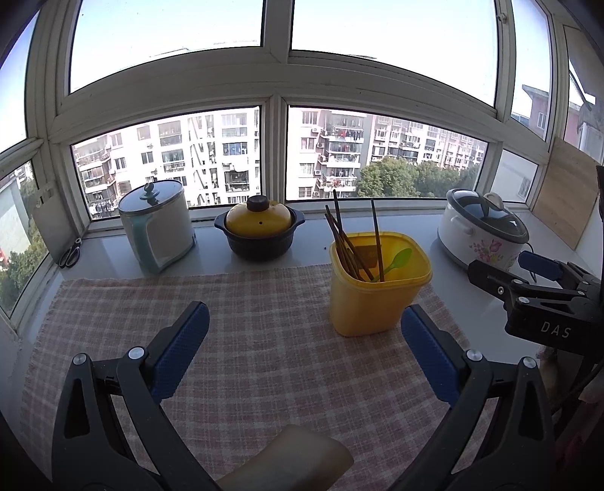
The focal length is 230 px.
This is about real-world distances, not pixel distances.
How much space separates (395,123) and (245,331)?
0.68 metres

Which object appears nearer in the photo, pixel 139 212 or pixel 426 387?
pixel 426 387

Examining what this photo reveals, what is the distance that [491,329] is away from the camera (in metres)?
0.35

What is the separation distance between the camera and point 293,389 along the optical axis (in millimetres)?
280

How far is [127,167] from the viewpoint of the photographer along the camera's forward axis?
0.52 metres

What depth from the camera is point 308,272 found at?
48.4cm

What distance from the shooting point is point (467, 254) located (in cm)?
46.1

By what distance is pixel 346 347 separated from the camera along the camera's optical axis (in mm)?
340

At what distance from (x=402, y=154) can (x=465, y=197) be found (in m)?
0.25

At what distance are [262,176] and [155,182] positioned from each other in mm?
292

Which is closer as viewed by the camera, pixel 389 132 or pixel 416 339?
pixel 416 339

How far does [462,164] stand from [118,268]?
1.20m

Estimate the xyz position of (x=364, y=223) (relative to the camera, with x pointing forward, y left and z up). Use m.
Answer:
(0.670, -0.183, 0.044)

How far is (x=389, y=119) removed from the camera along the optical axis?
596mm

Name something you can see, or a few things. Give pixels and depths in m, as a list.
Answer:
- floral rice cooker (482,230): 0.409 m
- green spoon (397,261): 0.363 m
- checked cloth (265,339): 0.347 m
- yellow-lidded dark casserole (260,230): 0.455 m
- white-and-teal lidded pot (156,227): 0.400 m
- yellow plastic container (372,302): 0.290 m

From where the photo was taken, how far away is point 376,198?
0.75 m

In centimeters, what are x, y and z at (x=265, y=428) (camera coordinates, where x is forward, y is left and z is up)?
(22.7, 4.9, -24.9)

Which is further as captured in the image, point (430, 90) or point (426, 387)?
point (430, 90)
